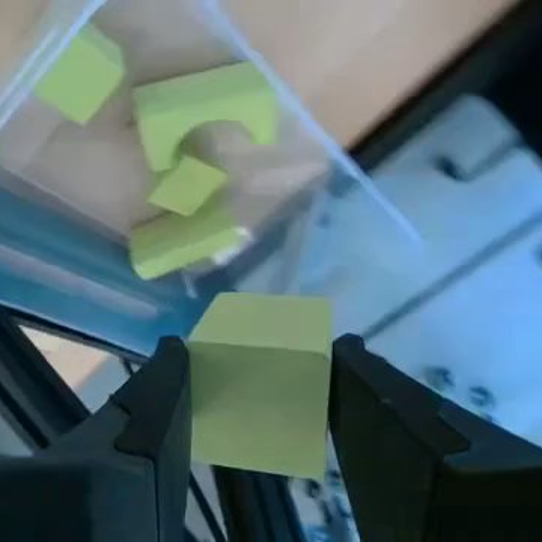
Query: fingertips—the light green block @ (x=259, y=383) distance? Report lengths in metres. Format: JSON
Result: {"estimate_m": 0.018}
